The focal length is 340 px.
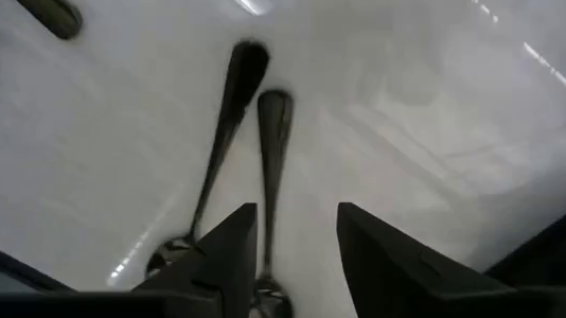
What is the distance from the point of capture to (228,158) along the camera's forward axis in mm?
183

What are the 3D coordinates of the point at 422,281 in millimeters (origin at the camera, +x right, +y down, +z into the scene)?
(25, 22, 64)

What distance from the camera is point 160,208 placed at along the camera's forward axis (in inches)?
7.99

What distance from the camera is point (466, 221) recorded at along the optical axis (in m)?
0.18

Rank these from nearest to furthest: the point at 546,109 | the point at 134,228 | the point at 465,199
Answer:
1. the point at 546,109
2. the point at 465,199
3. the point at 134,228

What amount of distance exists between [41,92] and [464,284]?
0.20 meters

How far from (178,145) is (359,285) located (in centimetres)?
12.6

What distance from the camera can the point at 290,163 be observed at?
180mm

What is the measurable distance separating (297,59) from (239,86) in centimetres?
3.0

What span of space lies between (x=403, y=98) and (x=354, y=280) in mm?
95

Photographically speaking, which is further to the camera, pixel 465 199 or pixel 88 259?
pixel 88 259

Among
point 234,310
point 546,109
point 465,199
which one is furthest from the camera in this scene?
point 465,199

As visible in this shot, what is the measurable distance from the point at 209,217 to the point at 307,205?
0.192 ft

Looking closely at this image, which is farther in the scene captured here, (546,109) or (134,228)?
(134,228)

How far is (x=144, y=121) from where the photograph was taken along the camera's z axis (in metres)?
0.18

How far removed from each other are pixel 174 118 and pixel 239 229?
11.0 cm

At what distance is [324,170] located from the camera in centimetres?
17.9

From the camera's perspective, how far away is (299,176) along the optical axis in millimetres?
183

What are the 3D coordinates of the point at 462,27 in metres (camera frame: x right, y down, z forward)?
(0.073, -0.054, 0.143)

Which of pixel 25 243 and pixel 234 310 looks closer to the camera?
pixel 234 310

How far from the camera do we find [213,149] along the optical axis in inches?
7.14

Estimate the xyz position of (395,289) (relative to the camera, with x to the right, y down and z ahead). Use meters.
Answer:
(0.023, 0.027, 0.072)

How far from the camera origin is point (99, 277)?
0.24 m
